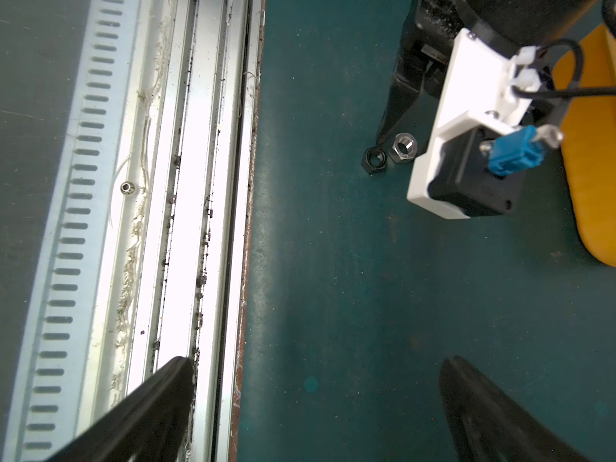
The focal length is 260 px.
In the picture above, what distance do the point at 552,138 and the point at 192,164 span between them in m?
0.235

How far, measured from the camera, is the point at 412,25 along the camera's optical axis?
16.1 cm

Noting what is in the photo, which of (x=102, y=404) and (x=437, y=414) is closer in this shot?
(x=102, y=404)

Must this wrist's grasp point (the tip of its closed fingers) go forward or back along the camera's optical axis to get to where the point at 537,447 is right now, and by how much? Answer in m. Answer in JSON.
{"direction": "back", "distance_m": 0.037}

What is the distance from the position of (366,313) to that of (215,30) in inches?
11.21

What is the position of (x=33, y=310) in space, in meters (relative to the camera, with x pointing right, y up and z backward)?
(-0.199, -0.054, -0.193)

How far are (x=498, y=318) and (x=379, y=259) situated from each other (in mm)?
128

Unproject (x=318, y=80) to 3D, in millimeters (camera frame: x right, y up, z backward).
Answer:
(11, 141, -256)

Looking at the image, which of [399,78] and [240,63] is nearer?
[399,78]

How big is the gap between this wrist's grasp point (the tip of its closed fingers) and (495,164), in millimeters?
118

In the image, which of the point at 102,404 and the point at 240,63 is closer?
the point at 102,404

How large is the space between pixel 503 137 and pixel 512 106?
0.034 metres

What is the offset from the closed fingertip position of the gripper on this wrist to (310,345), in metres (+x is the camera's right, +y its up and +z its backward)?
(0.000, -0.041, -0.124)

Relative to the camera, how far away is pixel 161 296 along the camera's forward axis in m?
0.207

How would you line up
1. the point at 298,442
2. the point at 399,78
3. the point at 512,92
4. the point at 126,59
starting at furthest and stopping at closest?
the point at 126,59 → the point at 298,442 → the point at 399,78 → the point at 512,92

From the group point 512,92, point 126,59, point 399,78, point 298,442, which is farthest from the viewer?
point 126,59

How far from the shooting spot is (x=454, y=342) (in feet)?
0.776

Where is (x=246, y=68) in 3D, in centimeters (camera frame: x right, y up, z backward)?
(-5.8, 14.6, -24.7)

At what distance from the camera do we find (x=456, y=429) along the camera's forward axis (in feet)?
0.285

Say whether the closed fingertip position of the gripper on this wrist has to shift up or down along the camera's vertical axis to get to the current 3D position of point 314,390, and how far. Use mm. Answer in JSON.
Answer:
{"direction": "down", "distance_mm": 73}

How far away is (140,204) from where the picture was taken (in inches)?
8.41

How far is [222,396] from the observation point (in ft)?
0.675

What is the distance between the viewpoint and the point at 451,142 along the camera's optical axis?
134mm

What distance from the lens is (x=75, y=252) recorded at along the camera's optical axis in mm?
202

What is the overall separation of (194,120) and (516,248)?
33.2cm

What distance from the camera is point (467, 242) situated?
253 mm

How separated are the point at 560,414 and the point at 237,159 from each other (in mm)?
372
